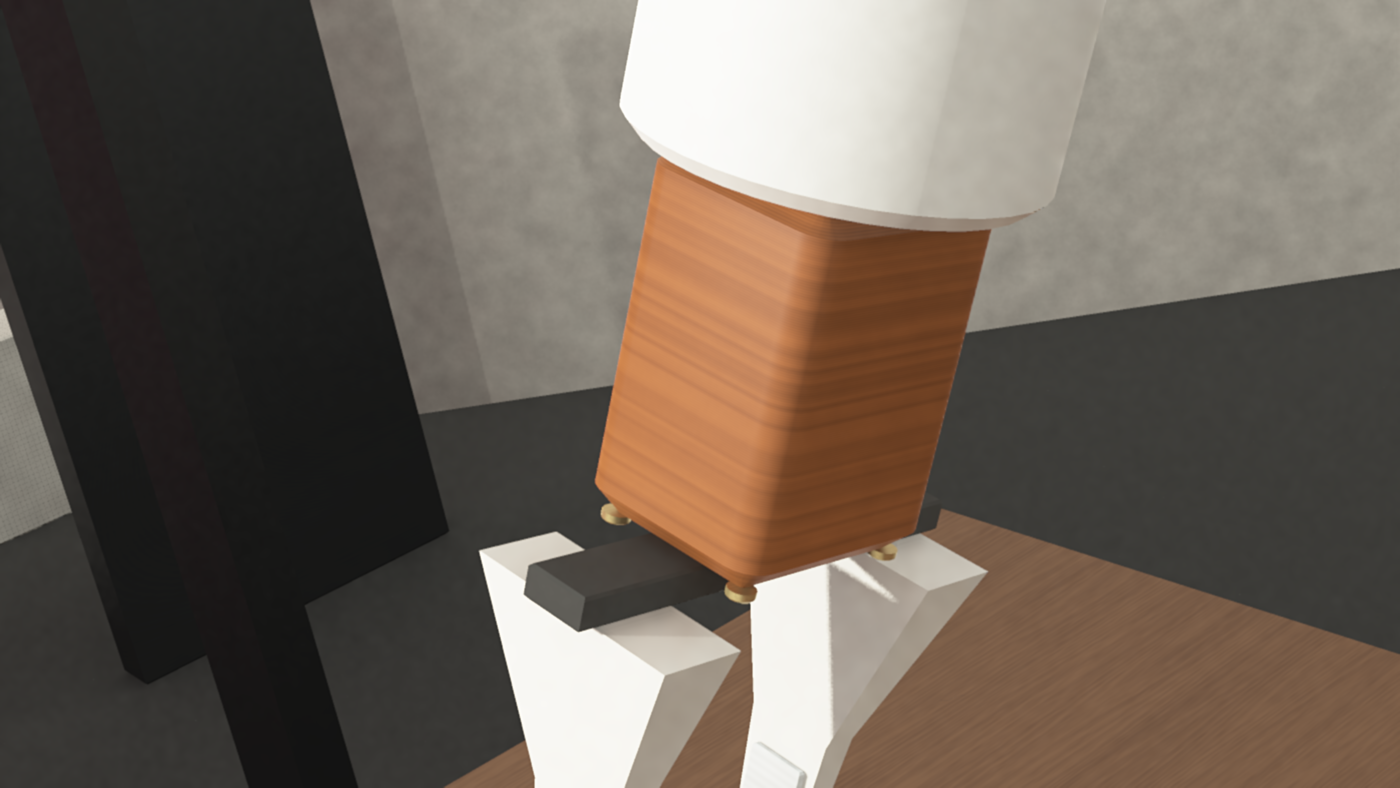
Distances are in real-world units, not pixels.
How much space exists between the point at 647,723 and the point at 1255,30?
10.308 feet

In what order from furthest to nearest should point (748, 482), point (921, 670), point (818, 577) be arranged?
1. point (921, 670)
2. point (818, 577)
3. point (748, 482)

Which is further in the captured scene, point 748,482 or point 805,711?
point 805,711

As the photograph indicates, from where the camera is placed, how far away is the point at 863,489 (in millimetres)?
345

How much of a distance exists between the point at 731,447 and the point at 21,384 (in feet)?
10.823

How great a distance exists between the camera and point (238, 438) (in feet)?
5.471

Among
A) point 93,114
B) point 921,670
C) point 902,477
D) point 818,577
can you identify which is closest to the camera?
point 902,477

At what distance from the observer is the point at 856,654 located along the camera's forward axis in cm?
38.0

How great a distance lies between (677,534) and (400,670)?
100.71 inches

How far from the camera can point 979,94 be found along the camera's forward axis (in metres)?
0.304

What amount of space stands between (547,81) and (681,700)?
313.5cm

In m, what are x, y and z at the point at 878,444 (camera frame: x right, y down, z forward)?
(0.028, 0.008, 0.343)

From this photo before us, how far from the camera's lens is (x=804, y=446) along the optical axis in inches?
12.97

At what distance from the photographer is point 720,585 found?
350mm

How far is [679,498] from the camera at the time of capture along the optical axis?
1.118ft

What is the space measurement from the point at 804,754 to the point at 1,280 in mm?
2534

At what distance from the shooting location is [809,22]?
0.299m

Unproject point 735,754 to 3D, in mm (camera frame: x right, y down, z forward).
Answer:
(15, 156, 961)

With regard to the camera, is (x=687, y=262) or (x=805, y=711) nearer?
(x=687, y=262)

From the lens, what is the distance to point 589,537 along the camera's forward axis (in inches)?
122.20

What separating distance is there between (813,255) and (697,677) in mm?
66

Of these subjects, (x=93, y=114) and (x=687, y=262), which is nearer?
(x=687, y=262)

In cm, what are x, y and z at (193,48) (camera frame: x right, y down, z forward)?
(-64.2, -43.8, 281.7)
